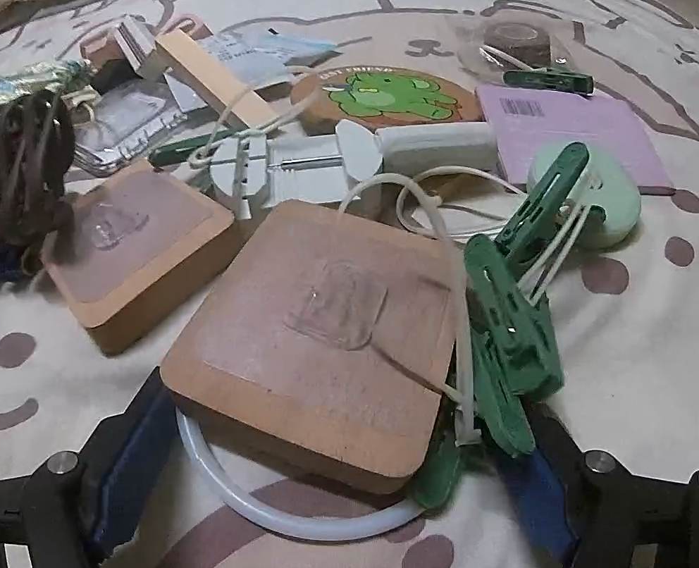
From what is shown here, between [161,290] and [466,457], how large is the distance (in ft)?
0.325

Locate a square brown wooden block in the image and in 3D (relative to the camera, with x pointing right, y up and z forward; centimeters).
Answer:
(319, 345), at (-0.7, -1.4, 10.1)

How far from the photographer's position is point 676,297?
12.5 cm

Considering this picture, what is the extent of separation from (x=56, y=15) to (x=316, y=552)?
749 mm

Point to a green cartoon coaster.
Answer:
(384, 95)

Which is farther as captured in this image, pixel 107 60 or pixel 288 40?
pixel 288 40

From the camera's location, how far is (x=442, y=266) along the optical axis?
116mm

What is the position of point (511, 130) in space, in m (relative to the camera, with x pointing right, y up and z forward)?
(0.072, 0.066, 0.174)

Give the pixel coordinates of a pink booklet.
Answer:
(573, 133)

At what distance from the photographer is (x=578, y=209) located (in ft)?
0.395

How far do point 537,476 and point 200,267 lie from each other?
11.2 cm

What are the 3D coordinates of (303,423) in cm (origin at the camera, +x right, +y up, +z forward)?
(-1.0, -3.0, 8.9)

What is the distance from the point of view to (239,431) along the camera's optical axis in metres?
0.093

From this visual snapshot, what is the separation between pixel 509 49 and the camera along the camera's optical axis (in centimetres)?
22.6

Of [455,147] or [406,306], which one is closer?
[406,306]

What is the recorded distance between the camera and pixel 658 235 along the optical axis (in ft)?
0.476

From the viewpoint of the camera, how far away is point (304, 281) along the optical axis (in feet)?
0.372

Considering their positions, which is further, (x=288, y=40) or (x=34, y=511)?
(x=288, y=40)

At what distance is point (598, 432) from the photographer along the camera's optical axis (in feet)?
0.327

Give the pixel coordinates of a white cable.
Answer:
(418, 196)

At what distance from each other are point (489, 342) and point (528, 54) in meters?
0.214
